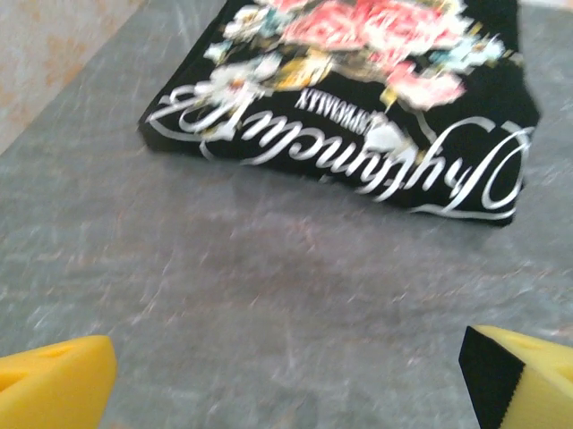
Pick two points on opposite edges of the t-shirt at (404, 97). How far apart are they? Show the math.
Real span ≈ 23.6 cm
Edge pixels: (181, 64), (540, 117)
Apparent span = √((540 - 181)² + (117 - 64)²) = 363 px
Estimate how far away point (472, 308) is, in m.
0.189
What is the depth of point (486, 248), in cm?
20.6
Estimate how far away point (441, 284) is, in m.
0.196
